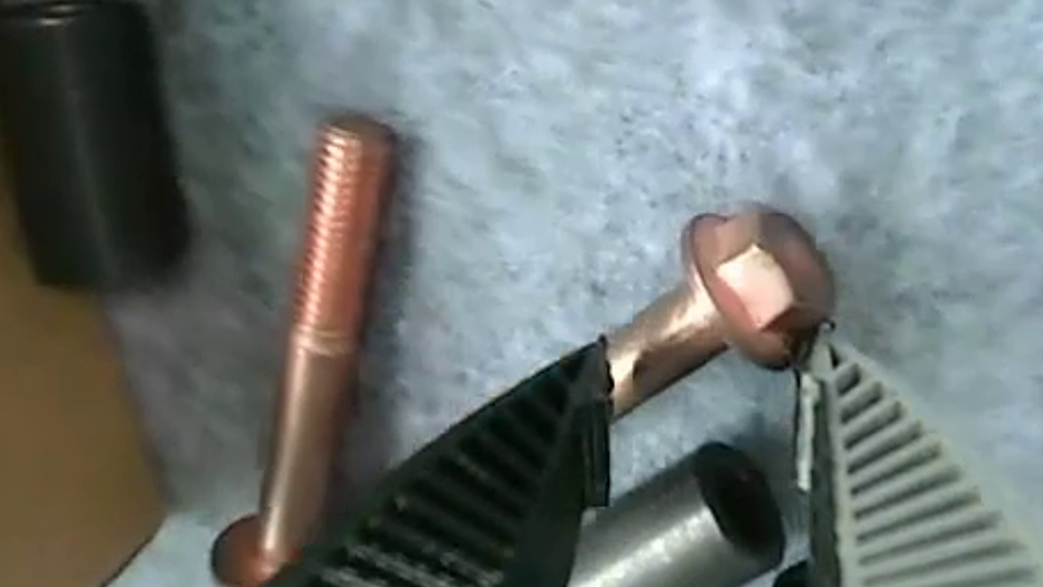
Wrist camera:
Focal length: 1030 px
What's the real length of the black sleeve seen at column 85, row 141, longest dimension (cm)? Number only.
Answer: 3.7
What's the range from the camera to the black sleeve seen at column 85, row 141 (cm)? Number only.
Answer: 12.7
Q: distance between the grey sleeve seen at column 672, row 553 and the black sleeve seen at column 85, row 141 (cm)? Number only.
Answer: 8.9
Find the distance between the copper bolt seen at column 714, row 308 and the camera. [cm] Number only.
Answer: 12.1
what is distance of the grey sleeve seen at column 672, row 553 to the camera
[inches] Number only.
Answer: 5.3
